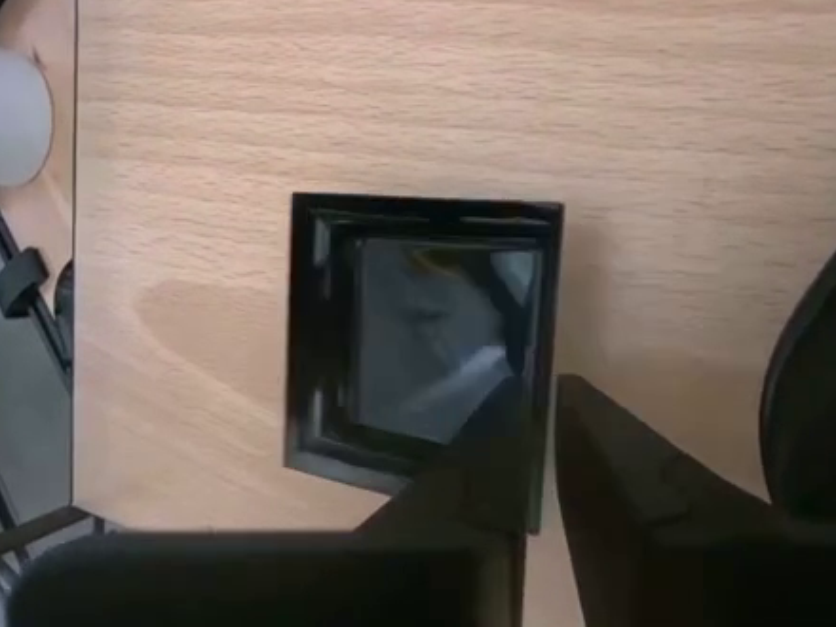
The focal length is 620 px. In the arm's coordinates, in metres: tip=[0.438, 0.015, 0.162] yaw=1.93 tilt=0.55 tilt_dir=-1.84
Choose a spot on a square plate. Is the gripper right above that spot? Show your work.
Square plate: pixel (424, 354)
Spot straight below the gripper: (580, 384)
Offset right in the picture ≈ -0.029 m
Offset up in the picture ≈ 0.006 m
Picture right, in the arm's axes = (cos(yaw), sin(yaw)) = (cos(1.93), sin(1.93)) = (-0.352, 0.936)
Picture up, in the arm's axes = (-sin(yaw), cos(yaw)) = (-0.936, -0.352)
Move = offset right × picture right + offset up × picture up = -0.029 × (-0.352, 0.936) + 0.006 × (-0.936, -0.352) = (0.005, -0.029) m
Target = tip + move = (0.438, 0.015) + (0.005, -0.029) = (0.443, -0.014) m
Length of the move = √(0.005² + (-0.029)²) = 0.029 m
Lined up (within 0.02 m)? 0.029 ≥ 0.02, so no
